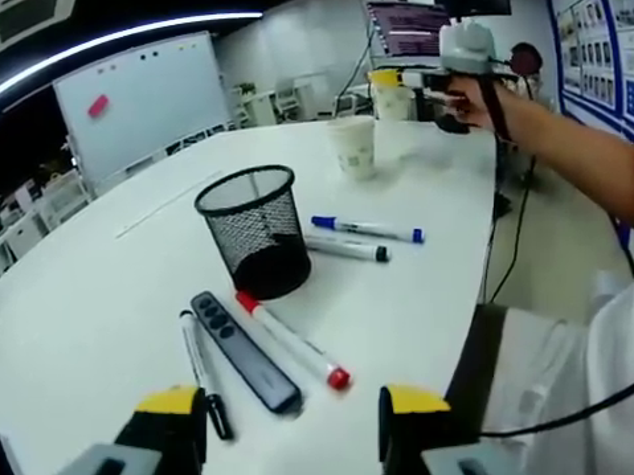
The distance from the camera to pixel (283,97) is 452 centimetres.
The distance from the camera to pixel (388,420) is 8 centimetres.
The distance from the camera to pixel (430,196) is 35 centimetres.
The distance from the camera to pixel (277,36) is 458 centimetres.
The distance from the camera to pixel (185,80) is 119 centimetres.
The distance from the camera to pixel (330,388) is 17 centimetres.
